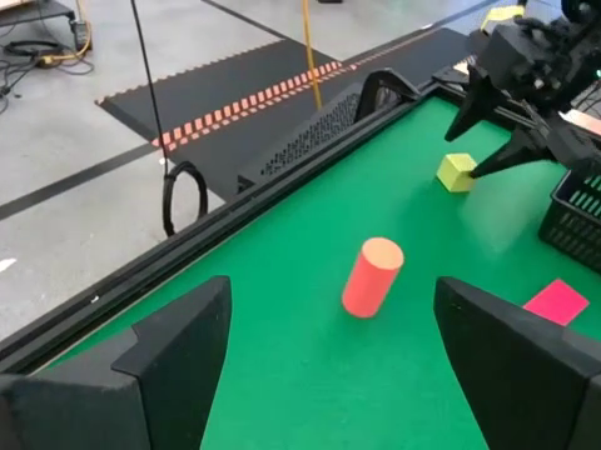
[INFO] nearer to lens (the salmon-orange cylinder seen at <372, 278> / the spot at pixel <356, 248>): the salmon-orange cylinder seen at <372, 278>
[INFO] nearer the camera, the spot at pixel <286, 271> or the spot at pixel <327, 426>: the spot at pixel <327, 426>
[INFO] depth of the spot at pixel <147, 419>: 6.2 cm
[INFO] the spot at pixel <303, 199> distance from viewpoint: 40.2 cm
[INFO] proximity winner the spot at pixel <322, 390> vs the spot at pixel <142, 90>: the spot at pixel <322, 390>
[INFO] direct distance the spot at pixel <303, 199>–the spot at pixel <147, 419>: 34.6 cm
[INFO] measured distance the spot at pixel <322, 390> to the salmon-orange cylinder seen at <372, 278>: 8.3 cm
